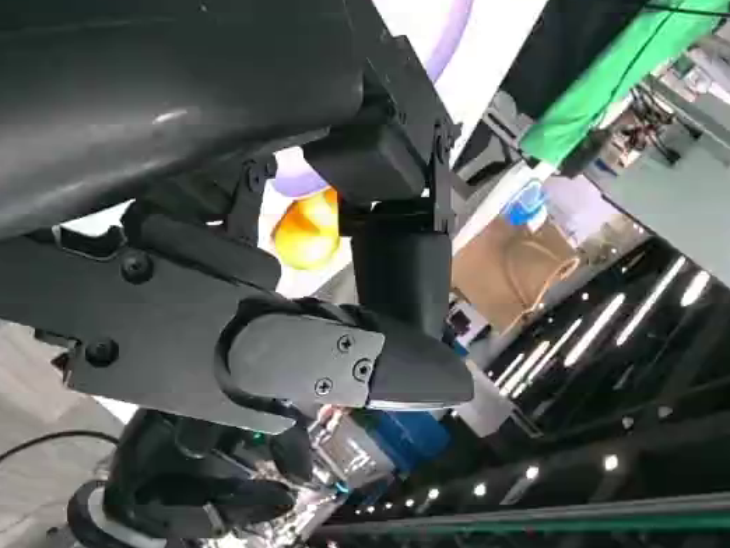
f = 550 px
Point (623, 231) is at a depth of 549 cm.
Straight-line distance, point (473, 469) to point (508, 517): 153 cm.
Depth comparison of point (508, 517) and point (691, 87): the farther is point (508, 517).
The z-distance from the camera to point (662, 362) is 424 cm.
